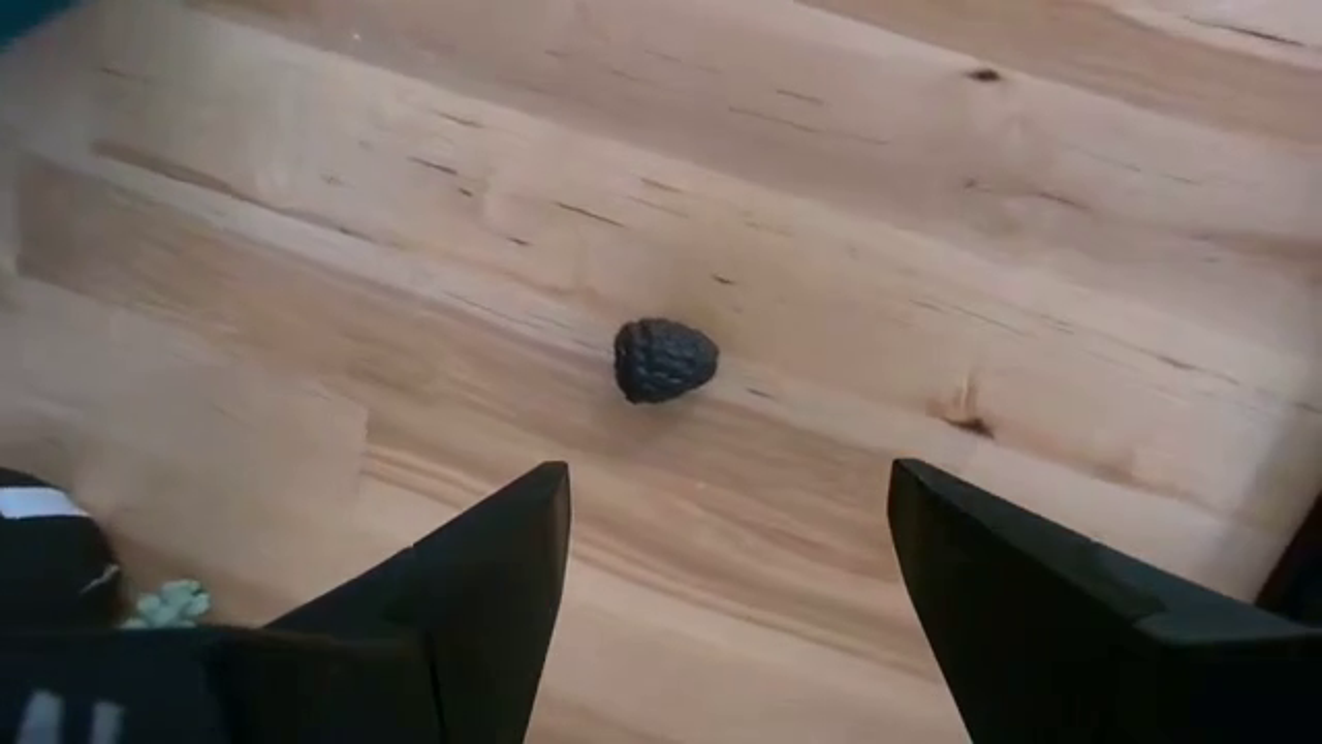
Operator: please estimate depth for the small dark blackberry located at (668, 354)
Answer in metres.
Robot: That's 0.170 m.
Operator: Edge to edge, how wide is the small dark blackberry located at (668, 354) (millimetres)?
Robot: Around 26 mm across.
